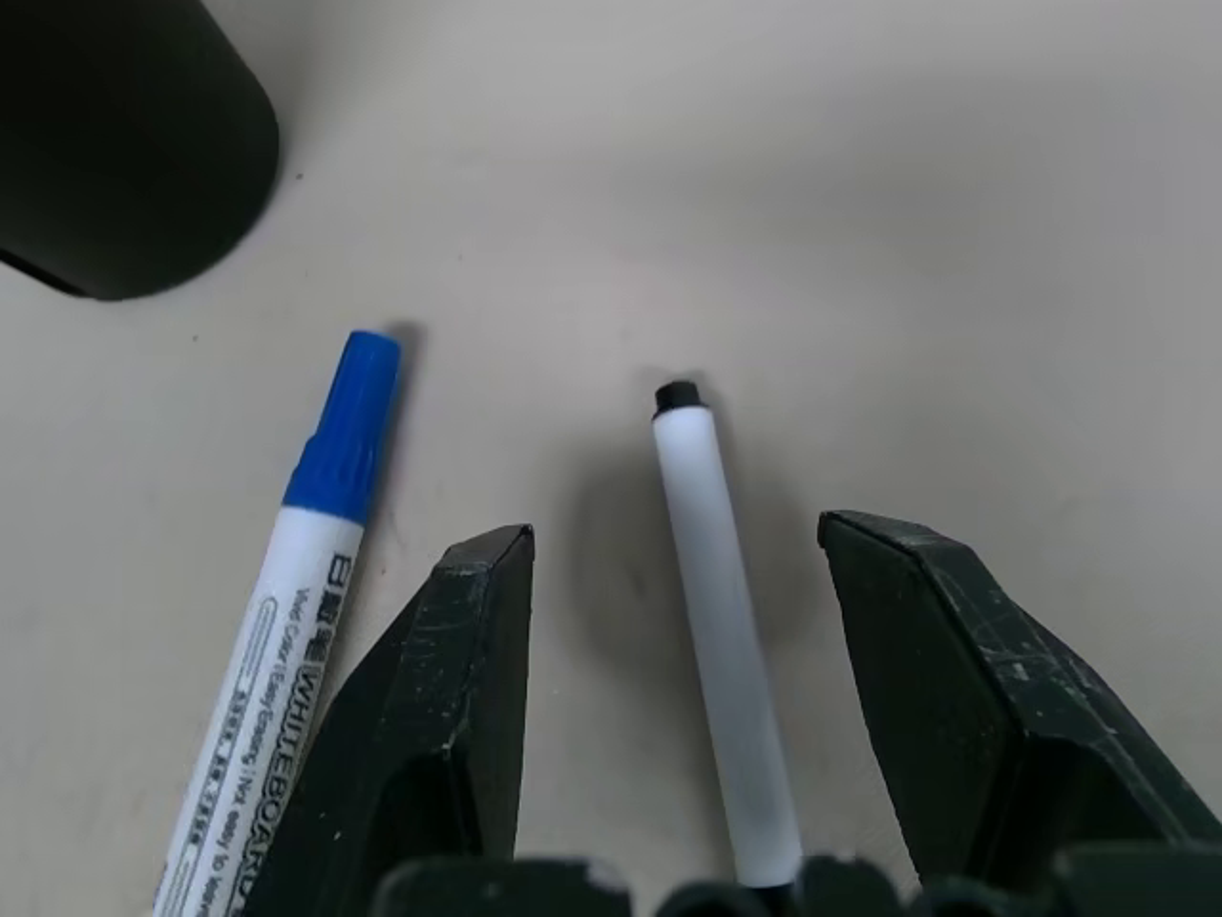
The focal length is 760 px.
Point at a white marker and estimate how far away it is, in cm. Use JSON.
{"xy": [249, 763], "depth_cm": 11.5}
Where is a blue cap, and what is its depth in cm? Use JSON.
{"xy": [333, 478], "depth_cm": 12.5}
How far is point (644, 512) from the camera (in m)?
0.126
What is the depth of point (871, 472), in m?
0.121
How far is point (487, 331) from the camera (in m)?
0.138
